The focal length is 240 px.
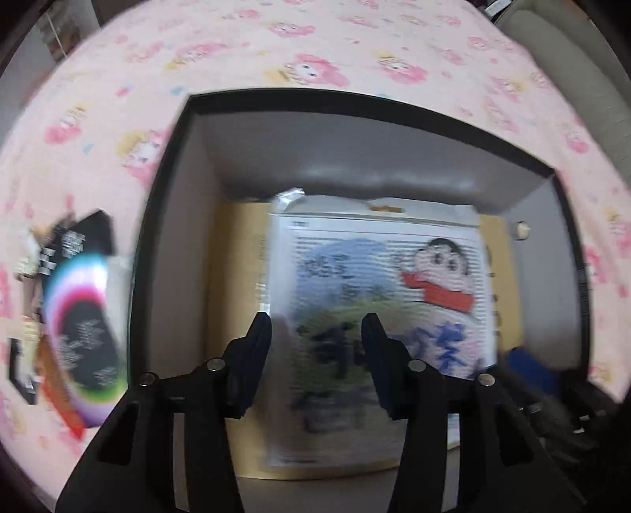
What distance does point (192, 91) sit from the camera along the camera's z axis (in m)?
0.292

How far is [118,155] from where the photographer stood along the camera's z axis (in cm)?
24.7

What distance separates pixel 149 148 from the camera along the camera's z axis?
259 mm

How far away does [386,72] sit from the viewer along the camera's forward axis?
0.345 meters

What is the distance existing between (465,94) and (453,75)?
0.079 meters

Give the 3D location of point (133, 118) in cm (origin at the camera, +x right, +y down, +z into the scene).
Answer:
(-29.6, -23.1, 26.6)

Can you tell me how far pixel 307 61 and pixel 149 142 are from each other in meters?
0.299

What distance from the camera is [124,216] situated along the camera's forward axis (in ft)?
0.772

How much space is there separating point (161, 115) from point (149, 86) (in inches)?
5.01

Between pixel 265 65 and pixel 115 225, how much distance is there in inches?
13.74

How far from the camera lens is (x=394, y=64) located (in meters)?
0.358

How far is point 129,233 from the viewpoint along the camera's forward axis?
0.232 metres

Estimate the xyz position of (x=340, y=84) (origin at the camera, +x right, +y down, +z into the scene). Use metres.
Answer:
(0.044, -0.282, 0.318)

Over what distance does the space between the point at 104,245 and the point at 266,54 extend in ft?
1.371

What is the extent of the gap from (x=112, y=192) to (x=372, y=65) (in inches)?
19.21

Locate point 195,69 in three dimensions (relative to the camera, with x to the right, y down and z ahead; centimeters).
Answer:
(-22.1, -35.2, 30.9)

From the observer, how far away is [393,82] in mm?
338

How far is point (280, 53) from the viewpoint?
0.332 metres
